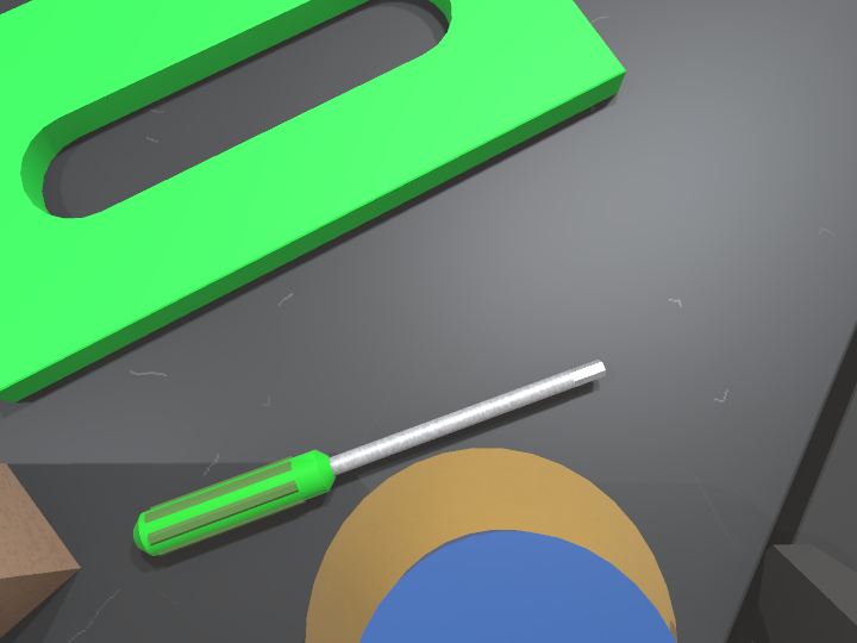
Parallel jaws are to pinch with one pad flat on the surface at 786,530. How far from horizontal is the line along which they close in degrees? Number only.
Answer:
0
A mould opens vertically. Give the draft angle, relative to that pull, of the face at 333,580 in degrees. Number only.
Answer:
27
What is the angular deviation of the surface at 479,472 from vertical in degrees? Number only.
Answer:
27
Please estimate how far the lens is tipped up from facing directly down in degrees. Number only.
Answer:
16
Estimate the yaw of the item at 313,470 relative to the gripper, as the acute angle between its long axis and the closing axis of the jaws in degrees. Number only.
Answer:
18
